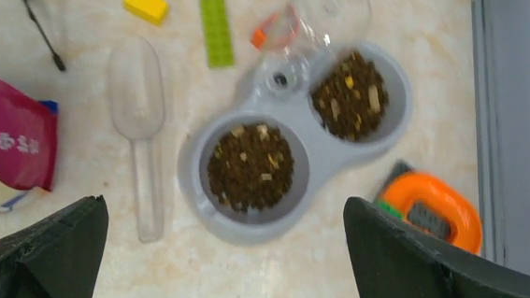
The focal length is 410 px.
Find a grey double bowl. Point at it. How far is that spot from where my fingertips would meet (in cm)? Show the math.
Where the fingertips would meet: pixel (222, 200), depth ≈ 14.9 cm
Grey double bowl: pixel (275, 86), depth ≈ 45.9 cm
Forward = object depth - fingertip depth = 45.9 - 14.9 = 31.0 cm
Right of the fingertips ≈ 5.2 cm
Down from the fingertips ≈ -8.7 cm
Straight-line distance = √(forward² + right² + down²) = √(31.0² + 5.2² + (-8.7)²) = 32.6 cm
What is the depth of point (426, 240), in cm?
9.9
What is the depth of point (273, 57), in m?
0.444
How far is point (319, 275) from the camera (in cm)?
47.5
